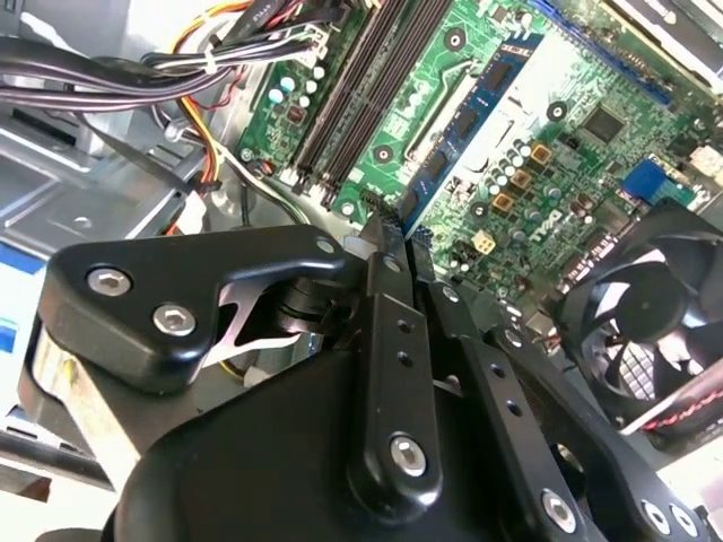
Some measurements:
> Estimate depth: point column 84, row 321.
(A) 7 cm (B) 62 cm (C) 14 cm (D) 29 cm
(A)
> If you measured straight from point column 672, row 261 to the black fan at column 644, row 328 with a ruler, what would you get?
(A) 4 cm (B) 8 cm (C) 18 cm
(A)
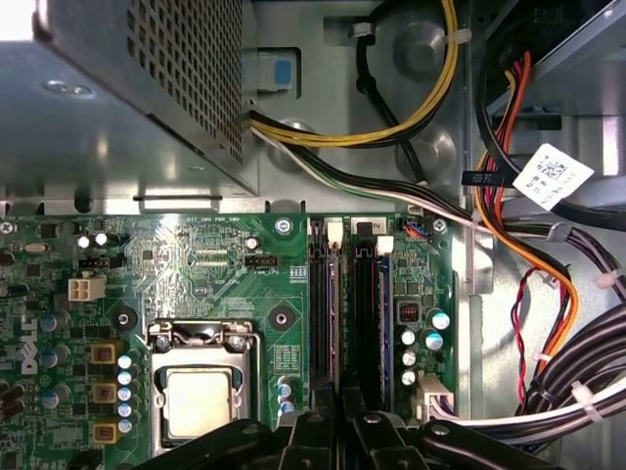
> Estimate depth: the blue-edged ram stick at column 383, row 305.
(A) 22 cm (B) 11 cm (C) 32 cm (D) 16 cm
(D)
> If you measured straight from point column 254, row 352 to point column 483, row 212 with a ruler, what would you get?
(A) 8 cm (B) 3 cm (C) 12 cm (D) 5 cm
(C)
